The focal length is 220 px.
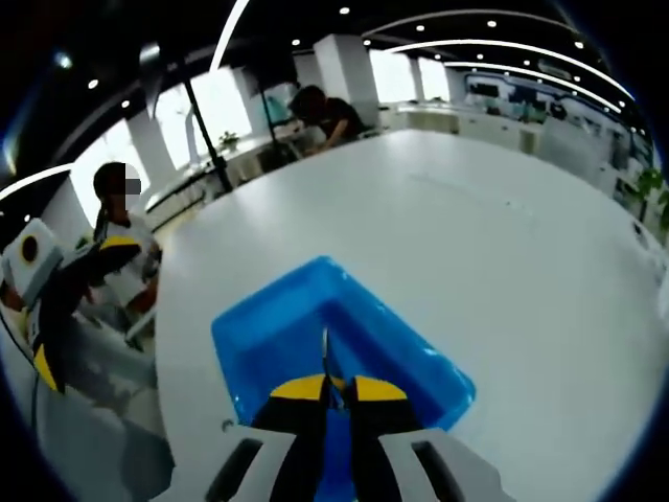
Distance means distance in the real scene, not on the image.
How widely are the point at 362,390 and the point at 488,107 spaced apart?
202.29 inches

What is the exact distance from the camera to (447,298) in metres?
0.20

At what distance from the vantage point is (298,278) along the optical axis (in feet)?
0.64

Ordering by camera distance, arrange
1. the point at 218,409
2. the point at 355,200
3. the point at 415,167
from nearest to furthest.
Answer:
the point at 218,409, the point at 355,200, the point at 415,167

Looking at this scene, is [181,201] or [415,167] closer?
[415,167]

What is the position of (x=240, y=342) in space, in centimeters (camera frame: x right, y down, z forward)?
(-8.9, 6.9, 18.5)

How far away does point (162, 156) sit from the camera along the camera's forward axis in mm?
2554

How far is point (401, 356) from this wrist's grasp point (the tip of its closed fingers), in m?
0.05

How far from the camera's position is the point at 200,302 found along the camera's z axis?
26.9 cm

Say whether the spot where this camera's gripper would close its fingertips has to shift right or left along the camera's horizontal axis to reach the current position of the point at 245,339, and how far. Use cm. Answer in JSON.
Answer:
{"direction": "left", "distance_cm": 8.9}

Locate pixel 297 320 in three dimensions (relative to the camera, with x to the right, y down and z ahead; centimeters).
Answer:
(-3.8, 5.1, 21.1)

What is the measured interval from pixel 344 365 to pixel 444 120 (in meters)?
3.02

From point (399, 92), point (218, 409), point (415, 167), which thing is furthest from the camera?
point (399, 92)

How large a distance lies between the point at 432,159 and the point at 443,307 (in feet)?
1.61

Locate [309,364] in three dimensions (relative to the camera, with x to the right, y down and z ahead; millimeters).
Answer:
(-23, 82, 177)

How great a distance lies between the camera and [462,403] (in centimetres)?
8.8

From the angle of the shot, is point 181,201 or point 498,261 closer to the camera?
point 498,261

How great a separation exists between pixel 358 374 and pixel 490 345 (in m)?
0.12

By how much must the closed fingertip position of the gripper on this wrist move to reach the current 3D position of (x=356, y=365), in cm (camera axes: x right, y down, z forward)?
(1.2, 1.7, 4.2)

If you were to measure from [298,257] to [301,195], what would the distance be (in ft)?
0.74

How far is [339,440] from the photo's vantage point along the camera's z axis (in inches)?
4.89

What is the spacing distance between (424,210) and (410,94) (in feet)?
16.60

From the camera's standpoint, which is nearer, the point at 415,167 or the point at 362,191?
the point at 362,191

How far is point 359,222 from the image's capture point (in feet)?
1.08

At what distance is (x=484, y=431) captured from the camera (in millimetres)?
101

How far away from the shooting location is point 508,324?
0.16 metres

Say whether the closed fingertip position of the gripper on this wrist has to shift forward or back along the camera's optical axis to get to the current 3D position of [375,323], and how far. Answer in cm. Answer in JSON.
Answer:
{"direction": "forward", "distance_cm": 3.5}
